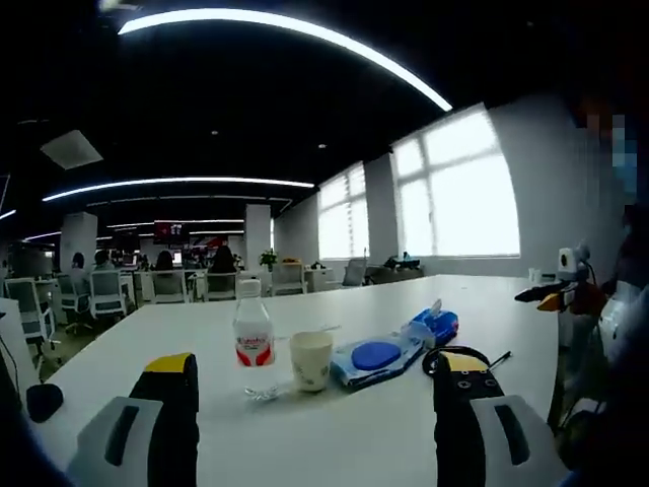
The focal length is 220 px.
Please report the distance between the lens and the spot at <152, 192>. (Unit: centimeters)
It's roughly 359.6 centimeters from the lens.
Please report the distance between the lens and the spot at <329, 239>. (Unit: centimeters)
It's roughly 460.2 centimeters from the lens.
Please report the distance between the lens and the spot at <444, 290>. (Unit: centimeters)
It's roughly 101.7 centimeters from the lens.
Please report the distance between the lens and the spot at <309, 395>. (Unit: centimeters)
It's roughly 27.8 centimeters from the lens.
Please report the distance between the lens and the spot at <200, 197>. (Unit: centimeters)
It's roughly 423.5 centimeters from the lens.
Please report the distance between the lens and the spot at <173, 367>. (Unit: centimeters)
It's roughly 7.0 centimeters from the lens.
